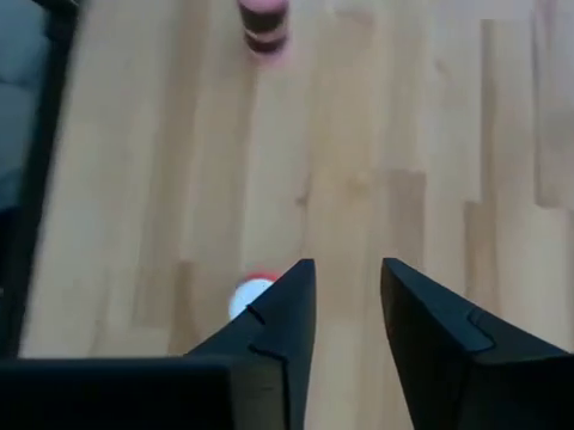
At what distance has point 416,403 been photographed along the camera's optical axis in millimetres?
78

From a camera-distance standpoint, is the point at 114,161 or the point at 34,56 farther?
the point at 34,56

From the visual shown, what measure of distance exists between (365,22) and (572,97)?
0.180m

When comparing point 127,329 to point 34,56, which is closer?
point 127,329

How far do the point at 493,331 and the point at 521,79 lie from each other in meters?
0.310

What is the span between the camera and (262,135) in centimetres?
29.4

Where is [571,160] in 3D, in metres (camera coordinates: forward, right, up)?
(0.285, 0.225, 0.043)

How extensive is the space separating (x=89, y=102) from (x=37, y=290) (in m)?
0.141

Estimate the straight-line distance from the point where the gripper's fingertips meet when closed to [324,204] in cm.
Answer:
18.0

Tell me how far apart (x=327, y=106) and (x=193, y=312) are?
0.181 m

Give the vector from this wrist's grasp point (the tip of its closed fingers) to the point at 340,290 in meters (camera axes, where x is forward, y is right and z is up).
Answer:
(0.168, 0.019, -0.037)

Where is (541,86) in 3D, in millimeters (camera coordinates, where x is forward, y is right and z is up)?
(295, 207, 105)

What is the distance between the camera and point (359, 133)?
0.961ft

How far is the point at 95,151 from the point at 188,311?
13.6 centimetres

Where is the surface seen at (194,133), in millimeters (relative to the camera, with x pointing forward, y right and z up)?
(296, -69, 61)

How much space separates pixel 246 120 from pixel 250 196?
0.059 meters

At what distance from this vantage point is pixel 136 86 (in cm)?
30.2

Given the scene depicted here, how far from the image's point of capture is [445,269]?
0.276 m

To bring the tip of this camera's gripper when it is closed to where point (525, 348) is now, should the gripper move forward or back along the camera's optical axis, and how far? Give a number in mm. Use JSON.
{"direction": "back", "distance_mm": 51}

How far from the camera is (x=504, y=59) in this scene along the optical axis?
29.9 centimetres

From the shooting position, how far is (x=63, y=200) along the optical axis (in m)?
0.290

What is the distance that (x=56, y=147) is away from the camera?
11.66 inches

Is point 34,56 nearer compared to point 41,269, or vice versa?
point 41,269

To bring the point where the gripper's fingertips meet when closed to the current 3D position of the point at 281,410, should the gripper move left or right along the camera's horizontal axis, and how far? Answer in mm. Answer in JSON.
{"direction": "left", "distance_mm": 21}

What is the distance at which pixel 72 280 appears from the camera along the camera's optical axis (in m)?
0.282
